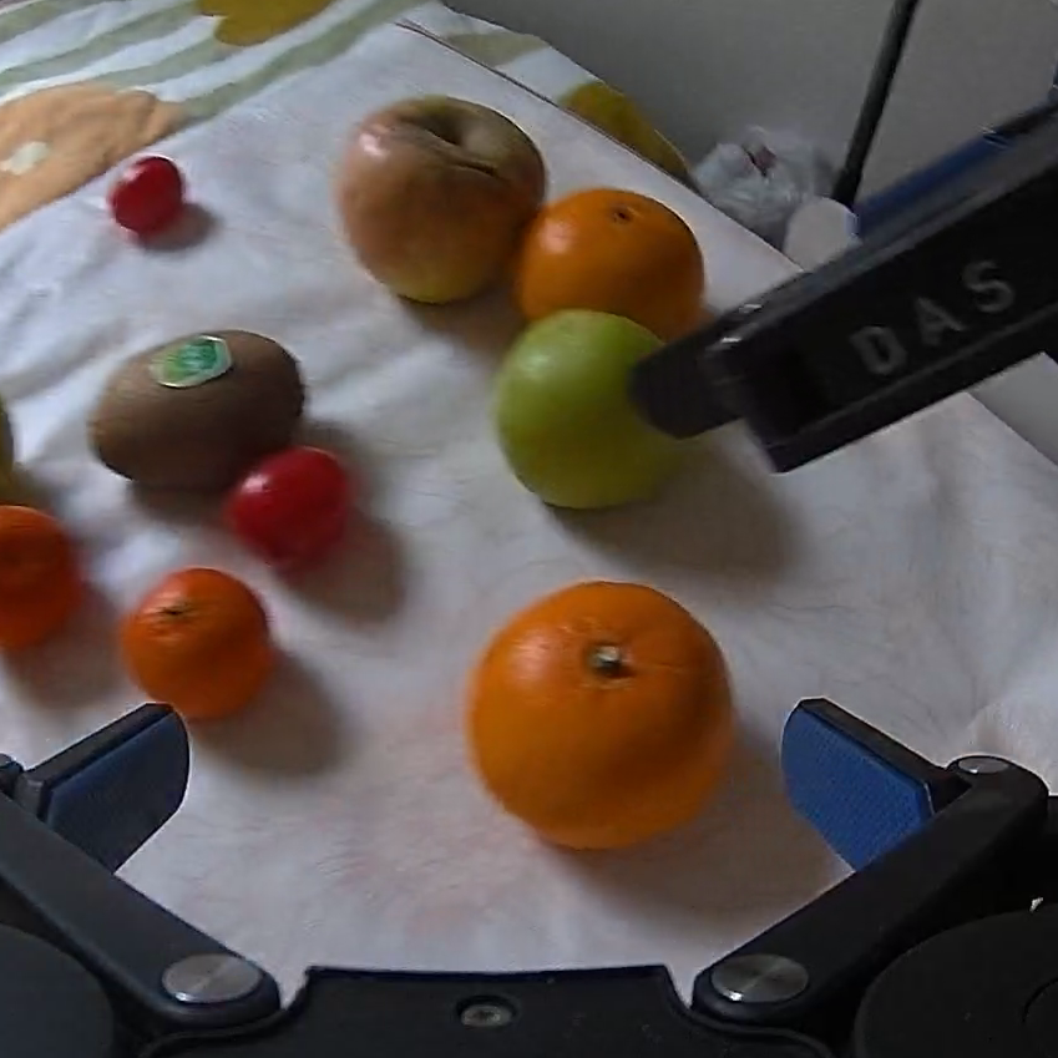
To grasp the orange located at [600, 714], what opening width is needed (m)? 0.055m.
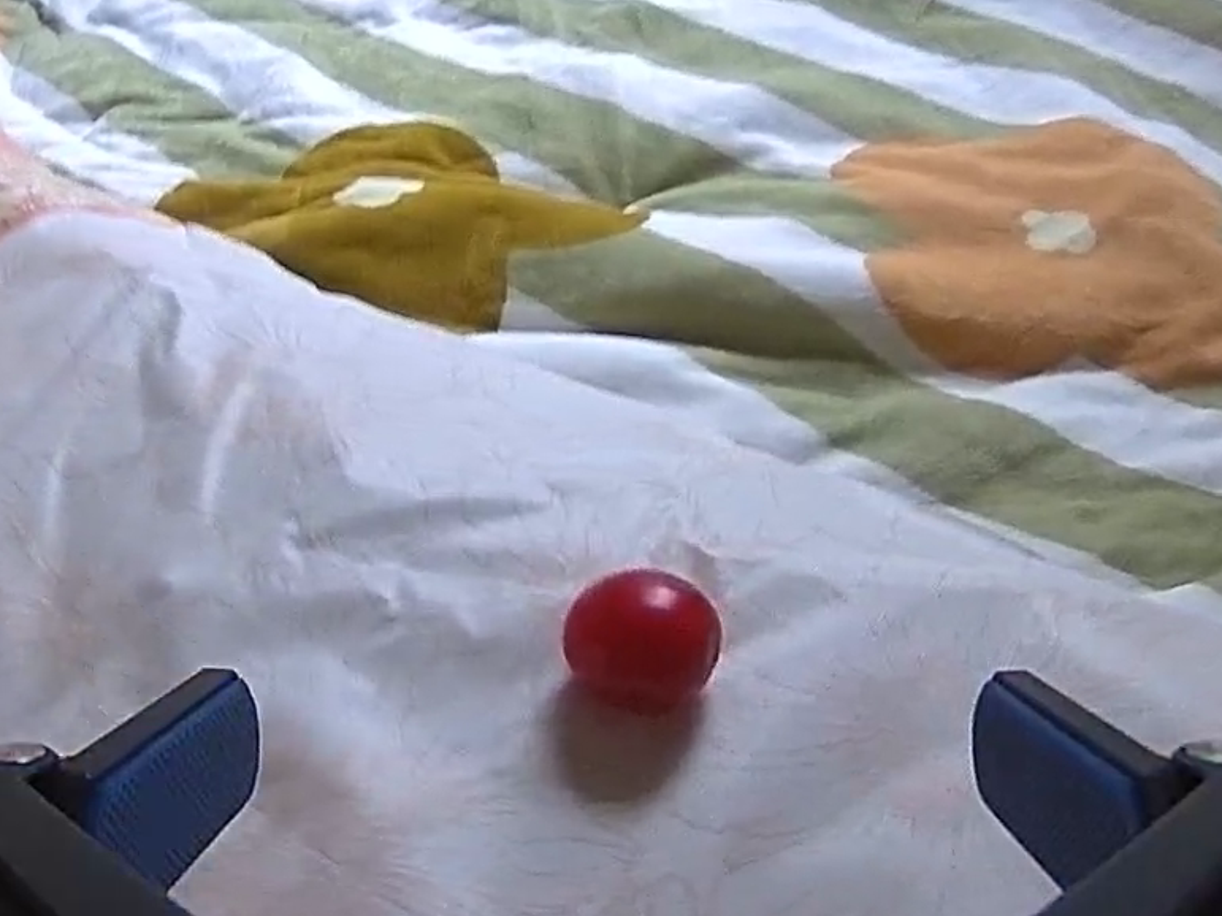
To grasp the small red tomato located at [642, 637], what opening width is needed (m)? 0.034m.
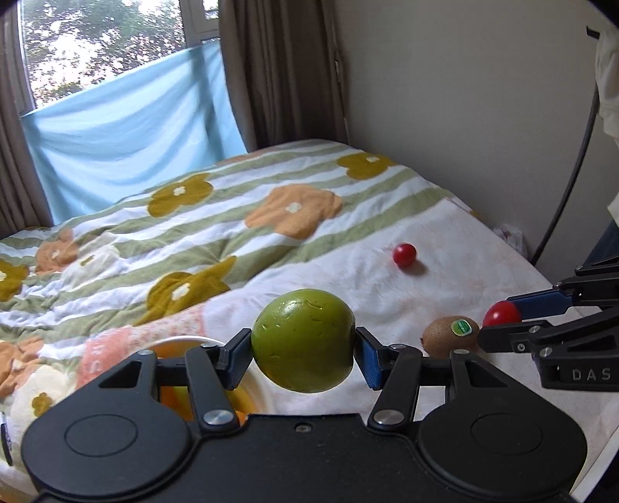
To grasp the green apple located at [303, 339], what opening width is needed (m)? 0.049m.
